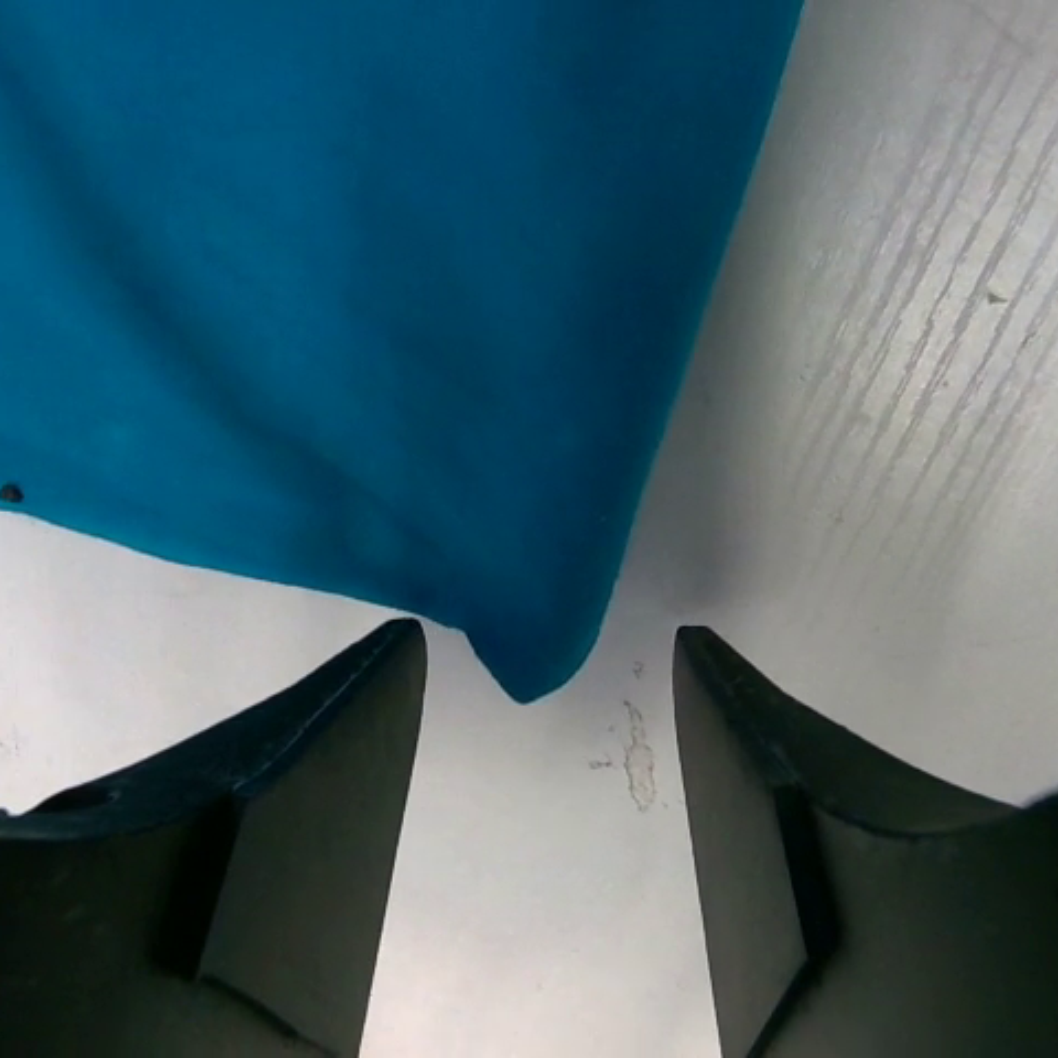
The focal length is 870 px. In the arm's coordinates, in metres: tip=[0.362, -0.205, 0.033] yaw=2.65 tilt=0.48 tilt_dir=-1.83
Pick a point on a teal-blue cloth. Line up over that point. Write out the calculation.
Teal-blue cloth: pixel (296, 292)
Spot straight below the gripper: (553, 621)
Error right in the image ≈ -0.040 m
Error up in the image ≈ 0.057 m
Image right, in the arm's axes = (cos(yaw), sin(yaw)) = (cos(2.65), sin(2.65)) = (-0.882, 0.472)
Image up, in the arm's axes = (-sin(yaw), cos(yaw)) = (-0.472, -0.882)
Move = error right × image right + error up × image up = -0.040 × (-0.882, 0.472) + 0.057 × (-0.472, -0.882) = (0.008, -0.069) m
New position = tip + move = (0.362, -0.205) + (0.008, -0.069) = (0.370, -0.274) m
Distance to move = √(0.008² + (-0.069)²) = 0.069 m
Lined up before moving (within 0.02 m)? 0.069 ≥ 0.02, so no
